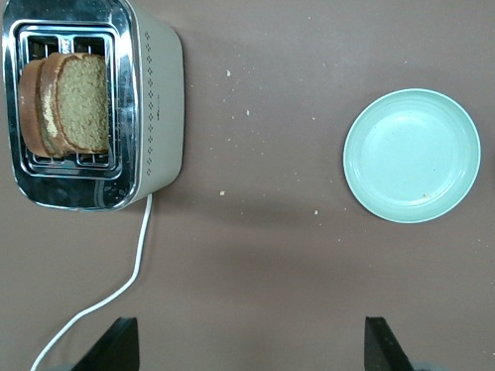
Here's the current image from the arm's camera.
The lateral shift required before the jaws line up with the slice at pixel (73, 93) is 20 cm left.
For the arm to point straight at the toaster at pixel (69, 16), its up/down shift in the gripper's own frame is 21 cm up.
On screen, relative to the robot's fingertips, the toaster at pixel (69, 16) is higher.
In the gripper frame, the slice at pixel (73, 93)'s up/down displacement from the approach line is 13 cm up.
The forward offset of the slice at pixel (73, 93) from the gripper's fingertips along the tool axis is 25 cm.
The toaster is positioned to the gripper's left.
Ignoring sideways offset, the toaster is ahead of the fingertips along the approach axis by 26 cm.
